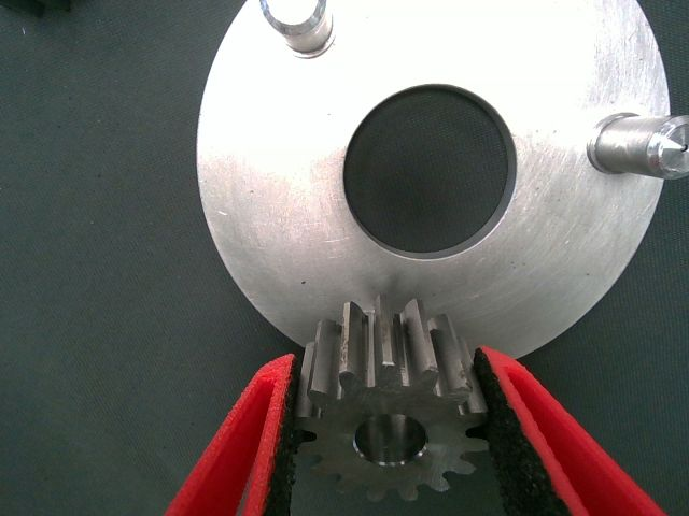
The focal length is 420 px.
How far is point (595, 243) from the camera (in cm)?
12.5
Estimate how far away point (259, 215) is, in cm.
12.6
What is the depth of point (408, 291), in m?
0.132
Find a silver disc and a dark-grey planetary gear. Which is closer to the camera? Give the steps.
Silver disc: at (558, 65), depth ≈ 11.1 cm
Dark-grey planetary gear: at (391, 398), depth ≈ 8.0 cm
Compare the depths: 8.0 < 11.1
Closer: dark-grey planetary gear
